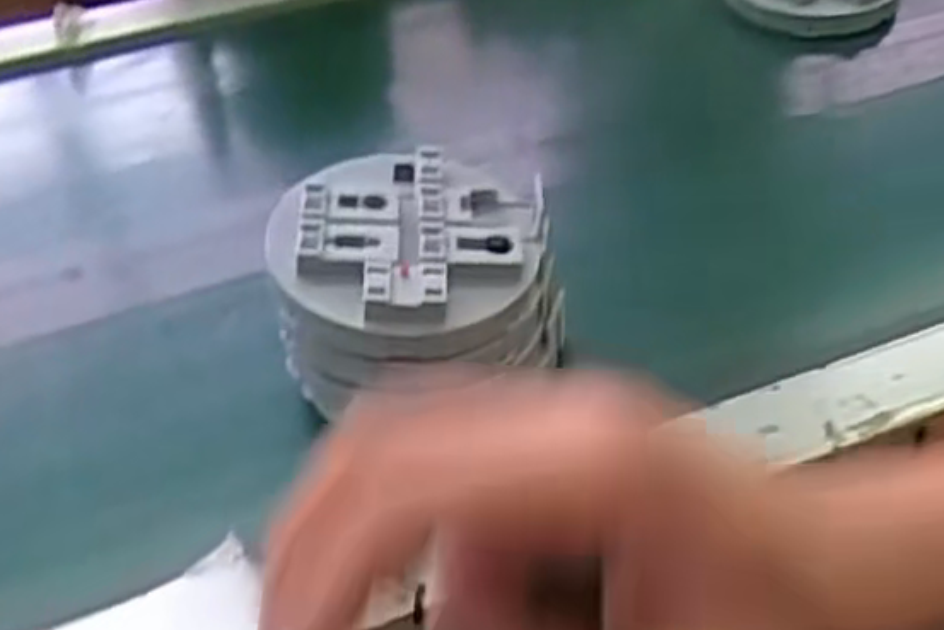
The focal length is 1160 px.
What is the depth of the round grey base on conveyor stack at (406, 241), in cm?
43.9
